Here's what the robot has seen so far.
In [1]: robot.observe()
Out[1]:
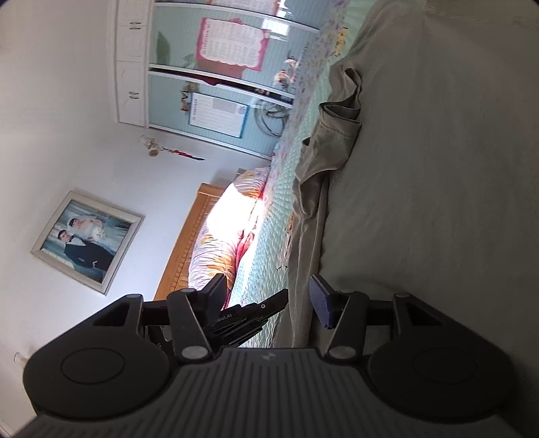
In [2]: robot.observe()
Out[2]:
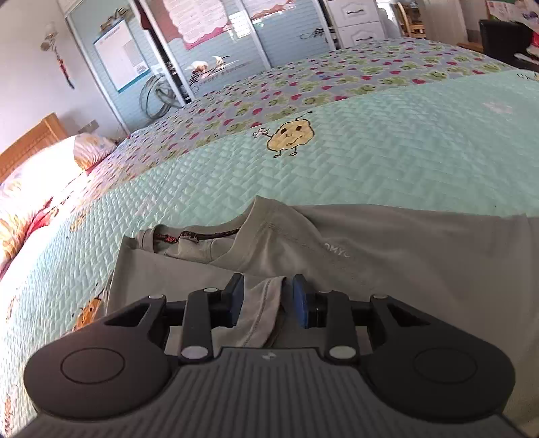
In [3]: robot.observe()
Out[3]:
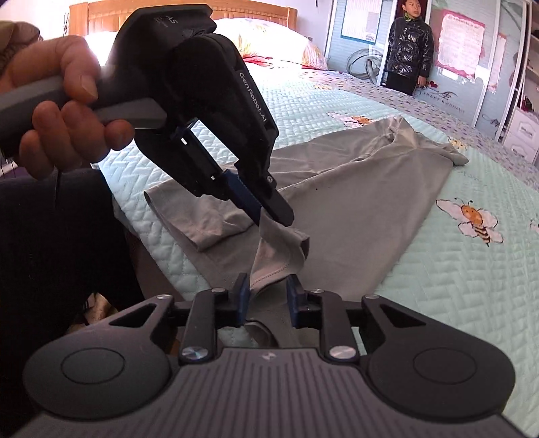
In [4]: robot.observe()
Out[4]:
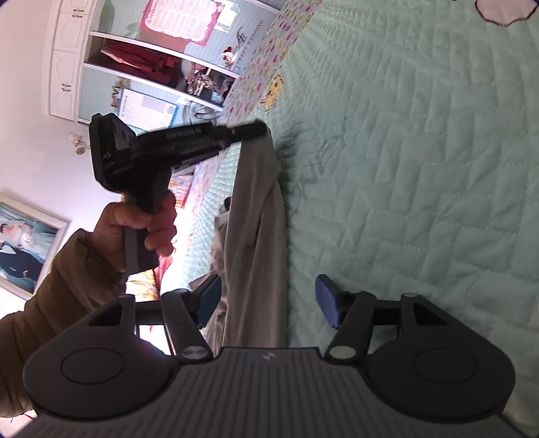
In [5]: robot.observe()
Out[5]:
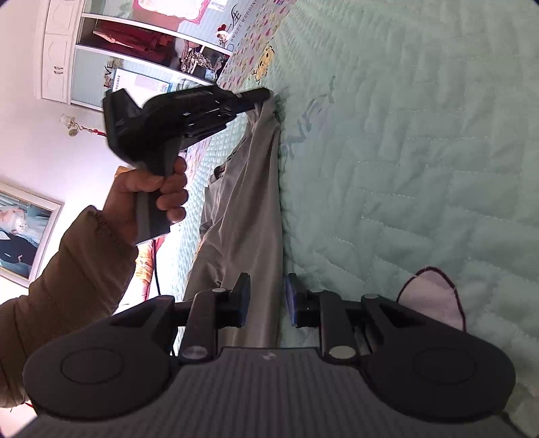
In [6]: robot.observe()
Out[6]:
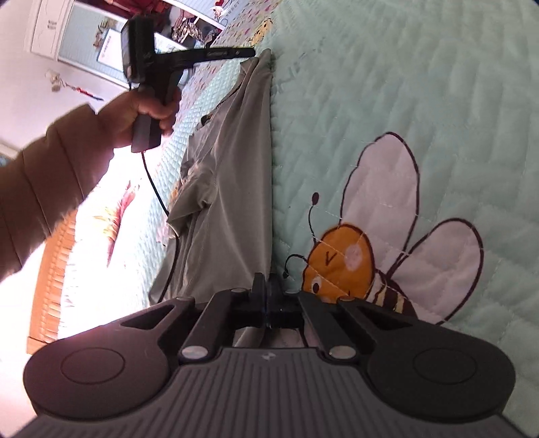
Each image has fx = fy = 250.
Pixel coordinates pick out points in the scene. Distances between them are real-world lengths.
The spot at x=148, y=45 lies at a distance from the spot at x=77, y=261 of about 112.2 cm.
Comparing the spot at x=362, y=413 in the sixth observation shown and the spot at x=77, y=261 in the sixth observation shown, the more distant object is the spot at x=77, y=261 in the sixth observation shown.
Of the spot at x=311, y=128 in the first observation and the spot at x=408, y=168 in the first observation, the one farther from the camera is the spot at x=311, y=128 in the first observation.
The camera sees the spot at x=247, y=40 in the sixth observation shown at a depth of 41.2 cm.
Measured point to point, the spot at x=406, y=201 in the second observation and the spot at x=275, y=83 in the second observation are 70.9 cm apart.
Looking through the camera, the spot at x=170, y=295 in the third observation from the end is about 9.4 cm away.
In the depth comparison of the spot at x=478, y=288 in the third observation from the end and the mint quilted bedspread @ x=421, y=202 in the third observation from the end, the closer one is the spot at x=478, y=288 in the third observation from the end.
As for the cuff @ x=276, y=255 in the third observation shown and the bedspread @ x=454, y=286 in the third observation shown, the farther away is the bedspread.
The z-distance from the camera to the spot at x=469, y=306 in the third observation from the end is 7.2 cm.
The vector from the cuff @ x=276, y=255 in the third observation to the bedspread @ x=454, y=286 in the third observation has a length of 20.5 cm.
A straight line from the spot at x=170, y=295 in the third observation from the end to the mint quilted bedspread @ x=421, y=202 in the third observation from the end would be 12.7 cm long.
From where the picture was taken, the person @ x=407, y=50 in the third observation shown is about 174.4 cm away.
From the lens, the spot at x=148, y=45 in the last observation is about 17.7 cm away.
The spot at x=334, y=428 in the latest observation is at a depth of 3.5 cm.
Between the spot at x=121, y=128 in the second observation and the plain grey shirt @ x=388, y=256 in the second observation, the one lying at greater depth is the spot at x=121, y=128 in the second observation.
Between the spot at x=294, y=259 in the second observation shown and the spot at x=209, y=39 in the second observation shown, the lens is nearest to the spot at x=294, y=259 in the second observation shown.
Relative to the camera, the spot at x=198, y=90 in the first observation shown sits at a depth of 222.3 cm.
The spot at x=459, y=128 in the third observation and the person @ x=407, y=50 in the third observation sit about 148.1 cm from each other.
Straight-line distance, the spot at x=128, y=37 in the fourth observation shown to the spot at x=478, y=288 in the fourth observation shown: 254.2 cm.
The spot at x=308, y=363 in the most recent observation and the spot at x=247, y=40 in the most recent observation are 54.5 cm apart.
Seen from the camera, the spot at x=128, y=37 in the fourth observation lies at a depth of 146.5 cm.
